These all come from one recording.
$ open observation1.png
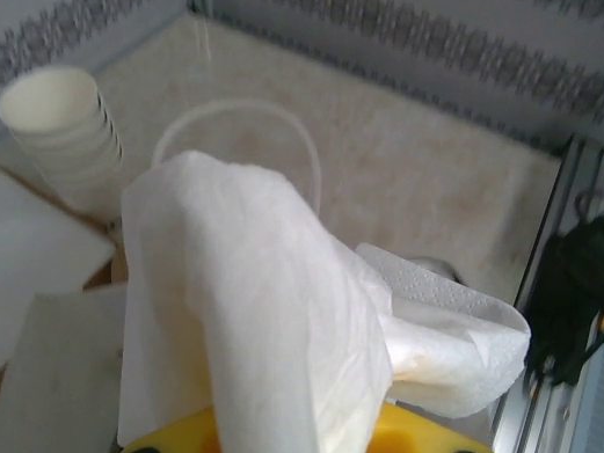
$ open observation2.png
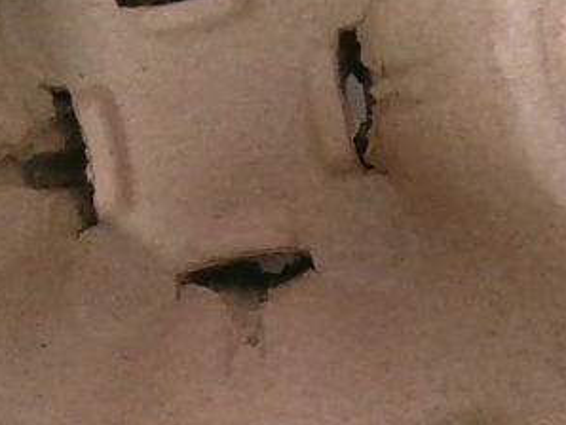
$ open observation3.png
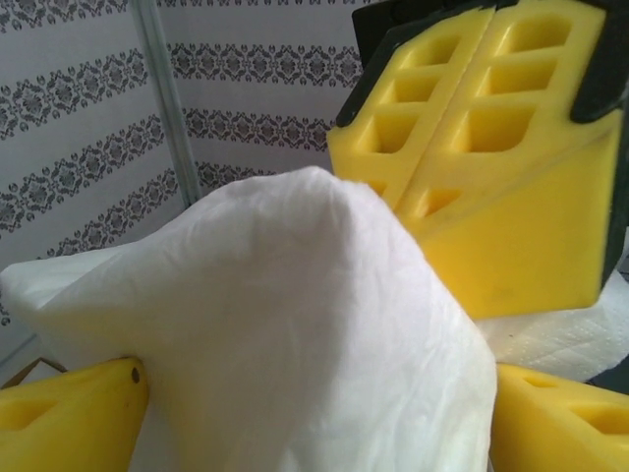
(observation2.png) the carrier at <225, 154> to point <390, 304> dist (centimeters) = 4
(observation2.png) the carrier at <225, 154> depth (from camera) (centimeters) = 12
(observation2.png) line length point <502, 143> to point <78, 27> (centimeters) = 7
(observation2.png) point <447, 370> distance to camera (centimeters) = 9
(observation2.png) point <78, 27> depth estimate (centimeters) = 12
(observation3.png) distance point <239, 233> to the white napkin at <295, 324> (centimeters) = 2
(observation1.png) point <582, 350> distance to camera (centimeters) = 48
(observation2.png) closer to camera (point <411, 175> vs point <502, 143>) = point <502, 143>
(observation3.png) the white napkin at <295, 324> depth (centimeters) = 6
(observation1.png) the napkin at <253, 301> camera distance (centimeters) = 6
